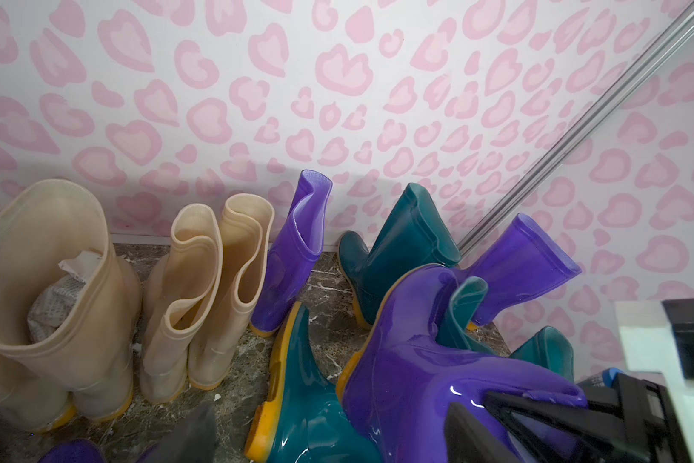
| lateral gap to the purple rain boot seen at x=296, y=249 (cm; use signs: + is right) | -4 |
| lateral move to align with the wide-mouthed beige boot seen at x=183, y=281 (cm; count right as positive) | -17 |
| the smooth beige rubber boot seen at x=49, y=226 left or right of hand | left |
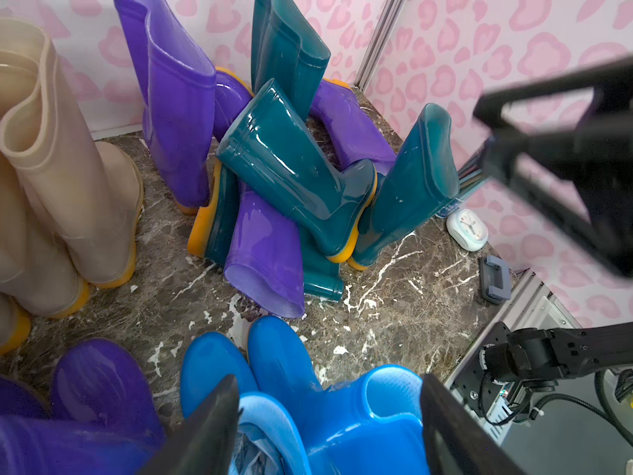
| lateral gap to the beige rain boot seen at x=27, y=248 (cm; use signs: + is right) | -29 |
